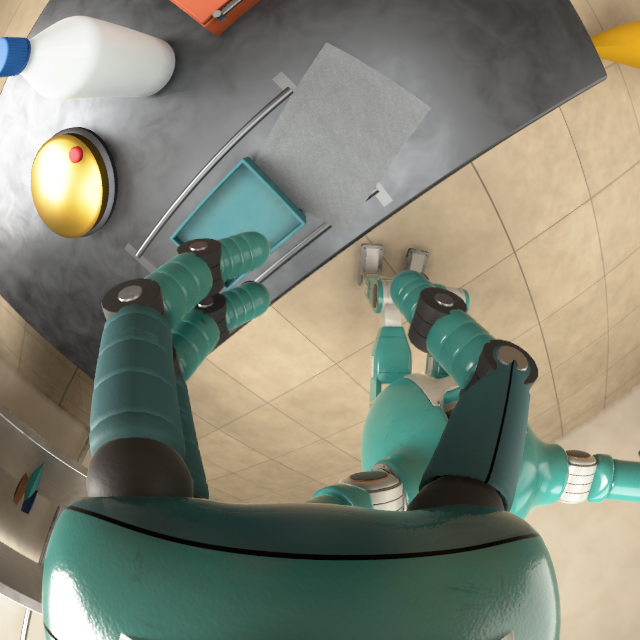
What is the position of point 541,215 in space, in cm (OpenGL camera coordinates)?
(103.4, 48.8, -112.6)

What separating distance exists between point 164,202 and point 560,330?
208.6 centimetres

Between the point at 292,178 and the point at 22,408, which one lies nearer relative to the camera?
the point at 292,178

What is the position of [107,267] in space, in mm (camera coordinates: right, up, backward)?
(-390, 96, -468)

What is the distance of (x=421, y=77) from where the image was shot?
0.30 m

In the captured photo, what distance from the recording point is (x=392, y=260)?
1.30 metres

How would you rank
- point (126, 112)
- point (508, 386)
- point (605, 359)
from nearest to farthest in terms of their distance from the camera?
point (508, 386) < point (126, 112) < point (605, 359)

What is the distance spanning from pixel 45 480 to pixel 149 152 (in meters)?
1.90

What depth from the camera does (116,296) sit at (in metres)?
0.07

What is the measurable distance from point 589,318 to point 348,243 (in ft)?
6.52

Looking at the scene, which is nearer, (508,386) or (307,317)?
(508,386)

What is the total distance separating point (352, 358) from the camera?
1.65 metres

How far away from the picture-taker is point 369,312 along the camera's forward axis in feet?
4.83

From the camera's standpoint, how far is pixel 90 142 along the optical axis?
319 millimetres

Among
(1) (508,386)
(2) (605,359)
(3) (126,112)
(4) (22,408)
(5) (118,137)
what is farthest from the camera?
(4) (22,408)

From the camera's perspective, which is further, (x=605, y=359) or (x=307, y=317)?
(x=605, y=359)

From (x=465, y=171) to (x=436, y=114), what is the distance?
2.960ft

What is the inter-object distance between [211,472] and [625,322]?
376.9 centimetres

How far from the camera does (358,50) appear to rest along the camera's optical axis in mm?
282

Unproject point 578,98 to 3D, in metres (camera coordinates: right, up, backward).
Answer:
(1.143, 0.979, -0.762)

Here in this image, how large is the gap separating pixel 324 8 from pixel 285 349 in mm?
1490

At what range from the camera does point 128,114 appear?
31.7 cm

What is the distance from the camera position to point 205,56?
28.1cm
